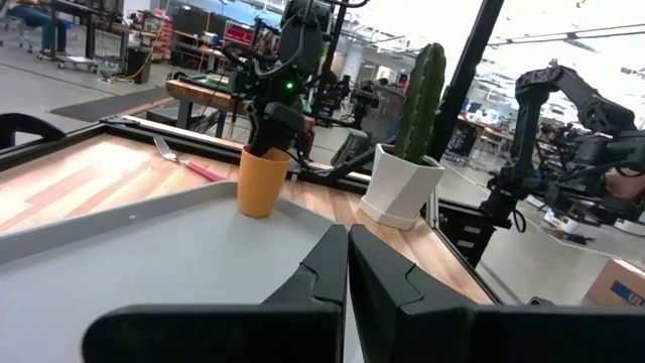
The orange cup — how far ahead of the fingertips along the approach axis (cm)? Around 38.8cm forward.
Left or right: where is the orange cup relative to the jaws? Left for the orange cup.
